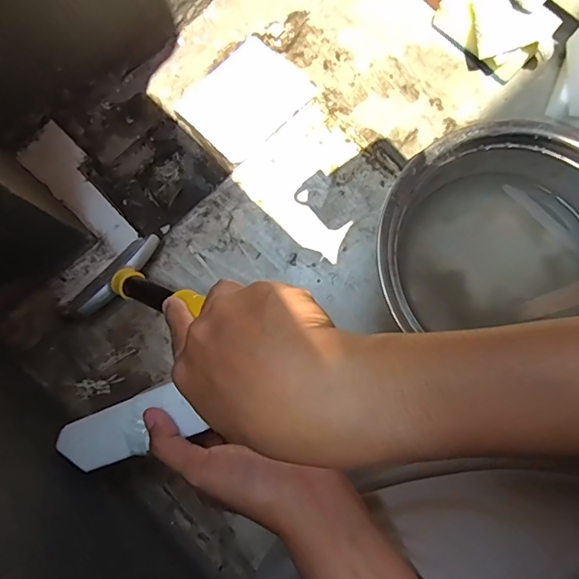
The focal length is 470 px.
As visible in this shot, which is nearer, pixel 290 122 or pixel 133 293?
pixel 133 293

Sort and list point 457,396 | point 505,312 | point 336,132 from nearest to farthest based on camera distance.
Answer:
point 457,396, point 505,312, point 336,132

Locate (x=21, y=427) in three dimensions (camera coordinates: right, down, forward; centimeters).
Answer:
(-18.9, 9.7, 33.3)

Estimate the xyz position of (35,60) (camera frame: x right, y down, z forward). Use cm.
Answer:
(-22.9, -20.6, 42.5)

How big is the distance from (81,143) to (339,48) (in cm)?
28.9

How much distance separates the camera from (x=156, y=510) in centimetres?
39.6

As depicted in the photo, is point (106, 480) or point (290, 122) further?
point (290, 122)

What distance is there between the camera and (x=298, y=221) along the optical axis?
45.7 centimetres

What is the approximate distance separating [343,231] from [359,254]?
27 millimetres

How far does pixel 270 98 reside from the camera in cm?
48.6

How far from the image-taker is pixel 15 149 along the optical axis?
18.55 inches

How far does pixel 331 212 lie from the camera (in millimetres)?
460

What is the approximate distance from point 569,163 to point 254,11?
1.195 ft

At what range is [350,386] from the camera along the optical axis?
17.9 cm

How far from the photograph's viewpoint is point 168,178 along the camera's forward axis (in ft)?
1.759

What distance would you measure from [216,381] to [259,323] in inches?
1.29

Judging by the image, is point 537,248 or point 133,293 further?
point 537,248

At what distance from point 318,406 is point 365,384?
0.020 m

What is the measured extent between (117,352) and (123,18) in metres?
0.323

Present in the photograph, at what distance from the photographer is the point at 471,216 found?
1.436ft

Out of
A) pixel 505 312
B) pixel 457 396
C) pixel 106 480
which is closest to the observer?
pixel 457 396

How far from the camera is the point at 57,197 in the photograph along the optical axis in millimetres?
460

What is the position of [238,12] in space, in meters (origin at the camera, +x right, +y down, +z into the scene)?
(-0.057, -0.307, 0.523)
